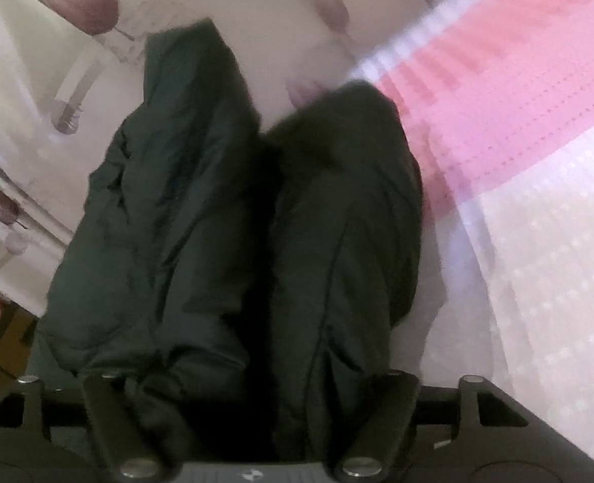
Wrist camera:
Which is closest to the camera between point x=280, y=25 and point x=11, y=471? Tell me briefly.
=> Depth-wise, of point x=280, y=25 and point x=11, y=471, the nearer is point x=11, y=471.
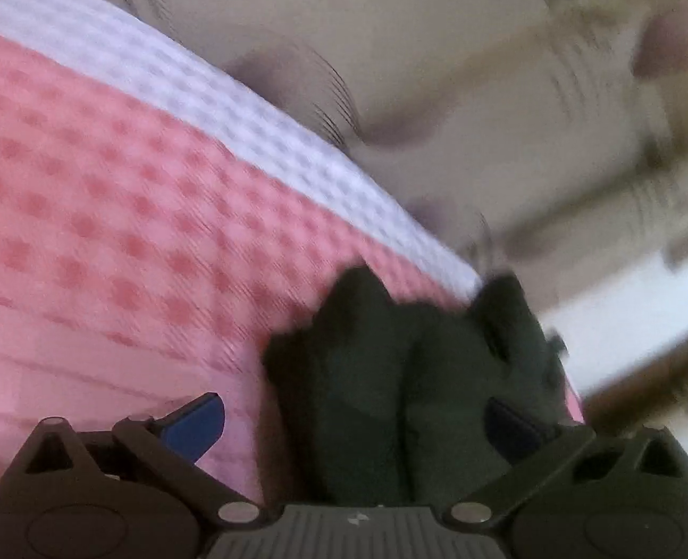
Which is closest to the camera between point x=575, y=201 and point x=172, y=177? Tell me briefly.
=> Depth-wise, of point x=575, y=201 and point x=172, y=177, the nearer is point x=172, y=177.
